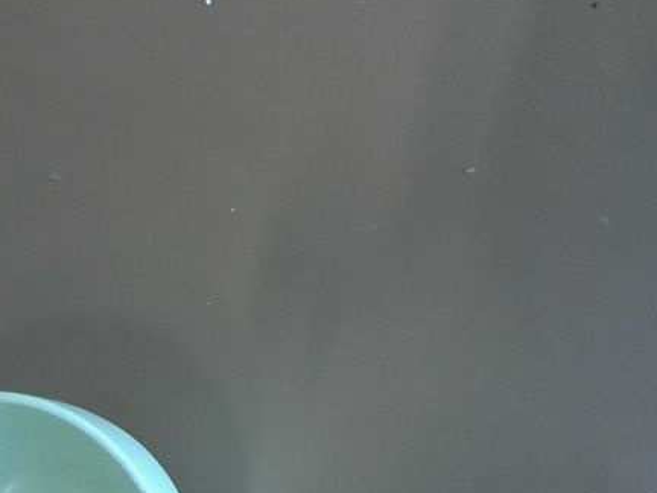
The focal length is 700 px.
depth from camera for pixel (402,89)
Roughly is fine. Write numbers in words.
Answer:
Twenty-eight centimetres
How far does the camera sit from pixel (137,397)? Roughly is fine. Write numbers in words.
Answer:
Twenty-nine centimetres
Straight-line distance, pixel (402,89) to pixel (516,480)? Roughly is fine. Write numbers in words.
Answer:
Sixteen centimetres
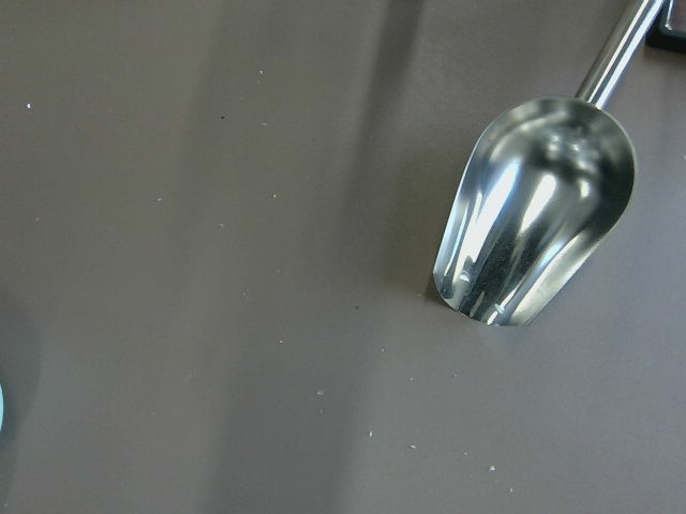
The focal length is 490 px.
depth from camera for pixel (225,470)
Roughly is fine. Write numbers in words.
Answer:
Thirty-four centimetres
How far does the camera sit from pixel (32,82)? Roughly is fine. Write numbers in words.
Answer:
Thirty-eight centimetres
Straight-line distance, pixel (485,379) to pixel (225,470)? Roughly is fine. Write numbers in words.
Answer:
Nineteen centimetres
